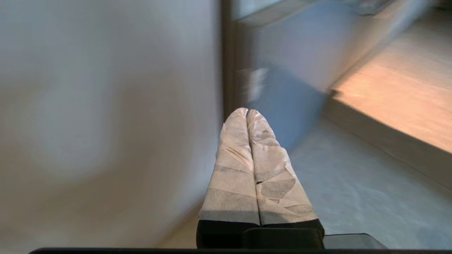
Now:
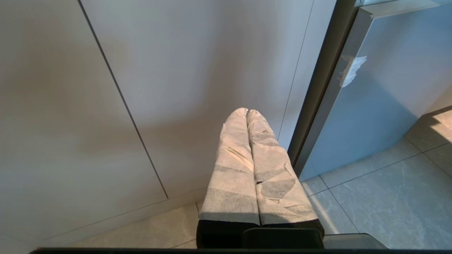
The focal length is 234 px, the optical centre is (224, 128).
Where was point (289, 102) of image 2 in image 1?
[204, 129]
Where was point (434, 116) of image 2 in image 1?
[335, 86]
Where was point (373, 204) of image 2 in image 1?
[314, 188]
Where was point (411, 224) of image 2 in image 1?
[347, 194]
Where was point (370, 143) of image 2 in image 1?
[295, 133]
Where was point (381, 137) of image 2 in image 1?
[302, 124]
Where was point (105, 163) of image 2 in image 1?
out of view
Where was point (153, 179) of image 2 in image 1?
out of view
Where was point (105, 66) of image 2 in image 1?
out of view
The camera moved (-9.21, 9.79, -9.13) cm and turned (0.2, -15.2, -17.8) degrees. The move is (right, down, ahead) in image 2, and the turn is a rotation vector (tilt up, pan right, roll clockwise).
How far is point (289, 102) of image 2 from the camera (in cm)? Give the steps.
Same point in image 1: (204, 129)
Lens distortion: small
Corrected for the turn = (204, 129) rotated by (-0.2, 15.2, 17.8) degrees = (266, 133)
Disparity in y = 133 - 102 = 31 px
Pixels from centre = 133 - 128 = 5 px
Depth = (focal length * move down - pixels from centre * move ahead) / disparity = (234 * 9.79 - 5 * (-9.13)) / 31 = (2290.86 - (-45.65)) / 31 = 2336.51 / 31 = 75.4 cm
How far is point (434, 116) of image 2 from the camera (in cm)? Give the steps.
Same point in image 1: (335, 86)
Lens distortion: small
Corrected for the turn = (335, 86) rotated by (-0.2, 15.2, 17.8) degrees = (433, 133)
Disparity in y = 133 - 116 = 17 px
Pixels from centre = 133 - 128 = 5 px
Depth = (focal length * move down - pixels from centre * move ahead) / disparity = (234 * 9.79 - 5 * (-9.13)) / 17 = (2290.86 - (-45.65)) / 17 = 2336.51 / 17 = 137.4 cm
